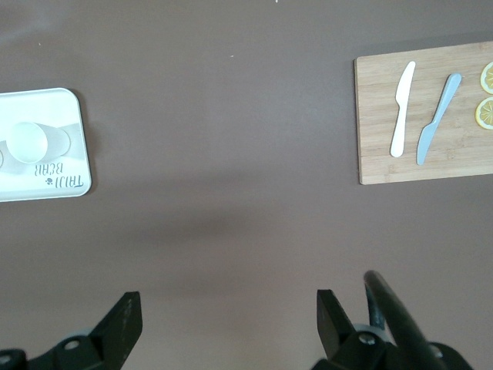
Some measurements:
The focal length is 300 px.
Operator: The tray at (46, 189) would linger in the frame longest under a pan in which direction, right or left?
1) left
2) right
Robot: 1
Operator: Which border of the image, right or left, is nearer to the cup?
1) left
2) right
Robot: 1
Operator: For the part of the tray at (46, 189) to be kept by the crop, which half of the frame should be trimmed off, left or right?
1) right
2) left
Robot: 1
